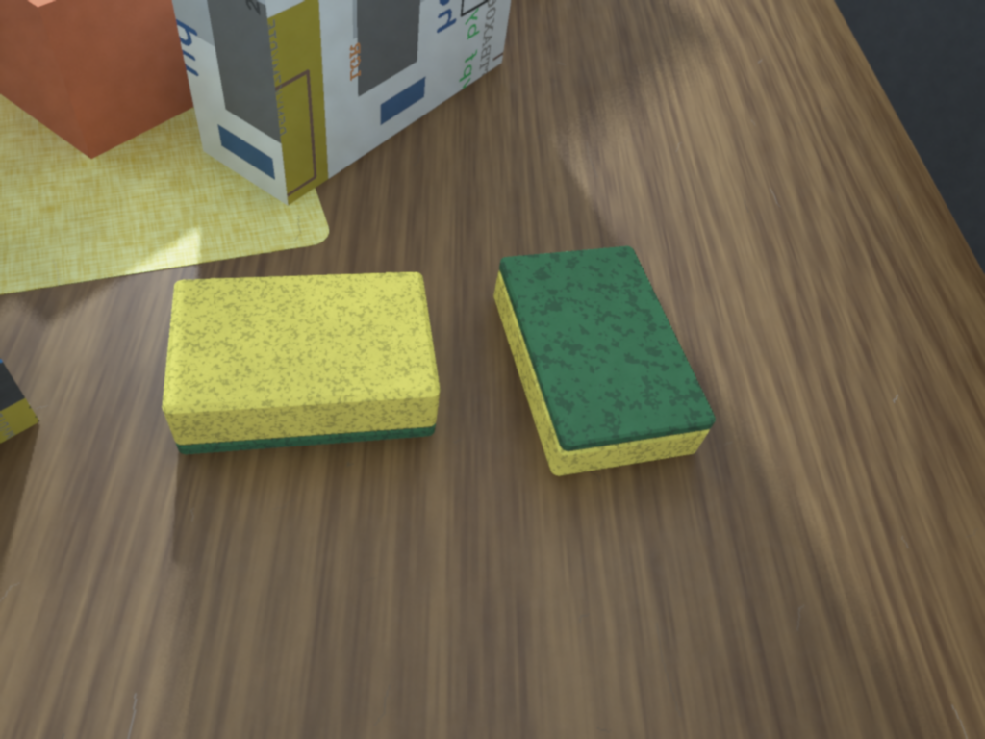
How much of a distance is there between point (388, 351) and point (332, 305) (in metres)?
0.030

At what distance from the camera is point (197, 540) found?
26.5 cm

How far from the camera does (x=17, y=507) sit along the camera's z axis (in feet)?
0.865

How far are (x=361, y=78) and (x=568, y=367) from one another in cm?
17.2

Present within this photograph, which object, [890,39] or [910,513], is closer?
[910,513]

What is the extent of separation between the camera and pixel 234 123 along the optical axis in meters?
0.350

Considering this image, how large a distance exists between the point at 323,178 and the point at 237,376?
5.64 inches

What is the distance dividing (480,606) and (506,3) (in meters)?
0.328

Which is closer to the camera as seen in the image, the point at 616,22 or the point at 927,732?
the point at 927,732

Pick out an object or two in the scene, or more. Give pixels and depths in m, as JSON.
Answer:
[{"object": "sponge", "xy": [598, 360], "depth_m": 0.302}]

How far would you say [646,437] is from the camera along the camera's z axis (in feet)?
0.942

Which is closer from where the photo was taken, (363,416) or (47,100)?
(363,416)

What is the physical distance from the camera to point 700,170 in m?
0.424

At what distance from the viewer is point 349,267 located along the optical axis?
0.349 meters

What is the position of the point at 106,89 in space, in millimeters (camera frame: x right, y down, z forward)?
(-177, -128, 355)

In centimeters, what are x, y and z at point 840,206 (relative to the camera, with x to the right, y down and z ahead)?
(18.9, -8.9, 42.1)

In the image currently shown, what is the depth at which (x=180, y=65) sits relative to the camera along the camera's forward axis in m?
0.381

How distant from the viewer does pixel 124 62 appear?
35.5 cm
